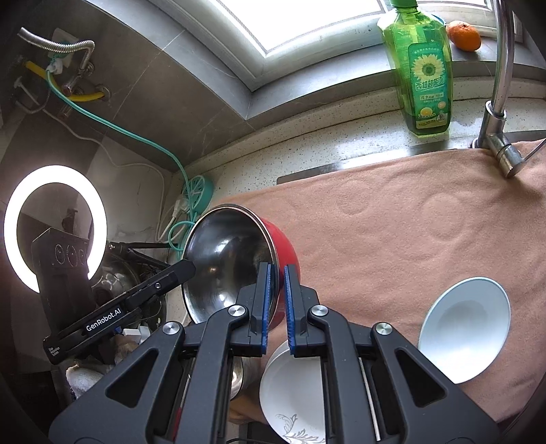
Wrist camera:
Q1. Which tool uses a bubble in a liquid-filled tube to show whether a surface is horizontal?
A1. A spirit level uses a bubble in a liquid-filled tube to show this.

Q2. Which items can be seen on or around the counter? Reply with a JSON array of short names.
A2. ["green bottle", "metal faucet", "pot", "white dish", "plate with a leafy design", "brown cloth", "orange round object"]

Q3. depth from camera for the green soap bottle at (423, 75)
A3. 16.7 centimeters.

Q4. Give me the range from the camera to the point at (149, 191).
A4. 55.0 centimeters.

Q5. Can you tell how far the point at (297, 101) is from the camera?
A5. 35.6 centimeters.

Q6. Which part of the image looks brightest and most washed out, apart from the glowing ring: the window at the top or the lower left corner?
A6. The window at the top looks brightest and most washed out.

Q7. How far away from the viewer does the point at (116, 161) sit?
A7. 45.8 centimeters.

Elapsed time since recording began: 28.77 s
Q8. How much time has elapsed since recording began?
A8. 28.77 seconds have elapsed since recording began.

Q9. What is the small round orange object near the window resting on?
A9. It is resting on the windowsill.

